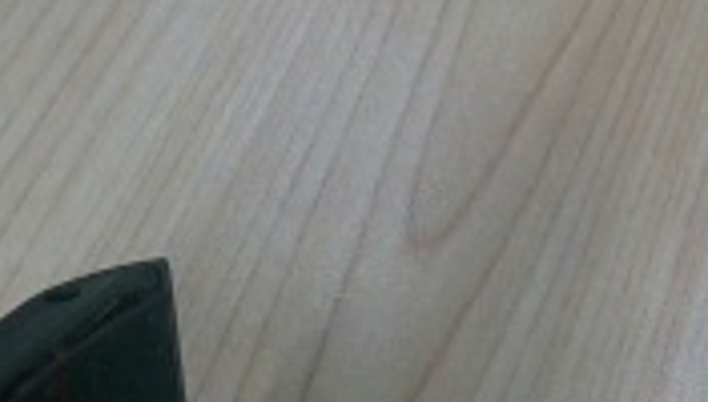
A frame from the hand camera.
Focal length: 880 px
### Under 8 cm from the camera, the spot at (x=247, y=174)? (Y/N)
N

### What distance is the spot at (x=444, y=287) from the camera at (centimetres)? Leave out the unit.
11.2

### How far is the spot at (x=448, y=6) from where the picture was taken (centimetres)? Leave out the unit.
13.5

### Camera-to-spot at (x=368, y=243) range (centimetres)? Leave out the unit.
11.7

